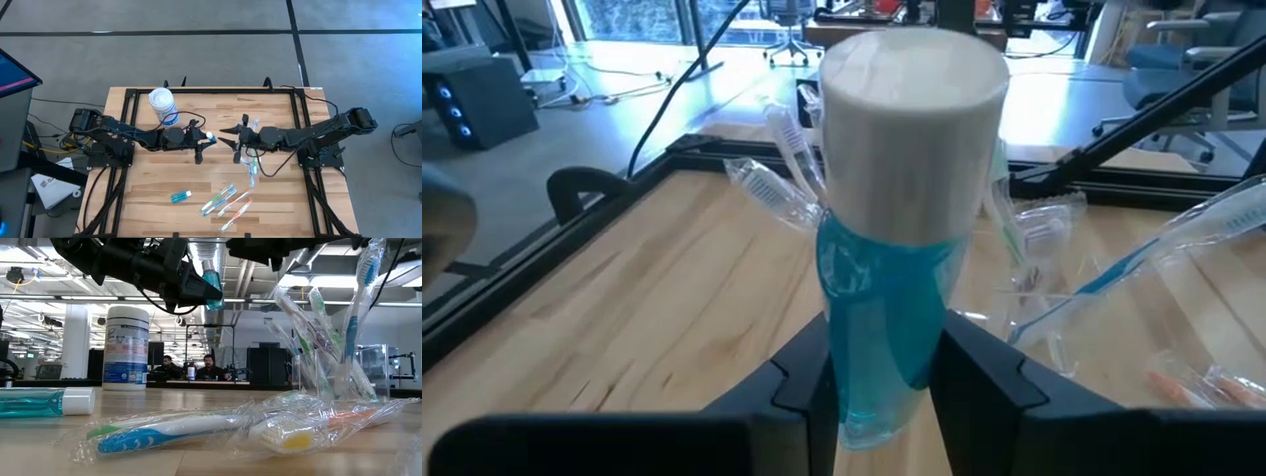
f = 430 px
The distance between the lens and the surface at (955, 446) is 8.1 centimeters.
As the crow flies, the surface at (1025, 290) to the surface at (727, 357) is 22.0 centimeters.
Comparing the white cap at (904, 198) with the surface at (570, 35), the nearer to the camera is the white cap at (904, 198).
